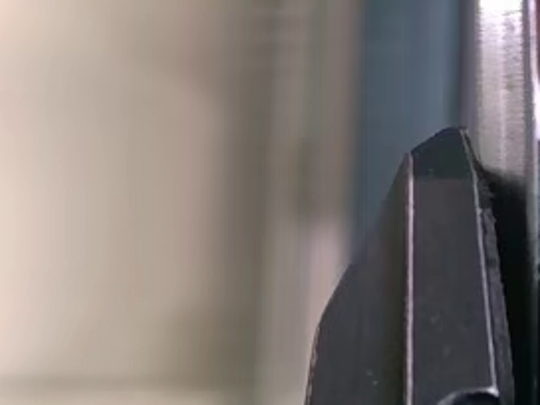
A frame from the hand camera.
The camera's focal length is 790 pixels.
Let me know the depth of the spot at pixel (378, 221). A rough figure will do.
3 inches
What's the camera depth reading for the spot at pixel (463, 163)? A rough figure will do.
3 inches
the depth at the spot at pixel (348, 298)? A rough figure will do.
3 inches
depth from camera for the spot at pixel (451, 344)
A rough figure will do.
2 inches
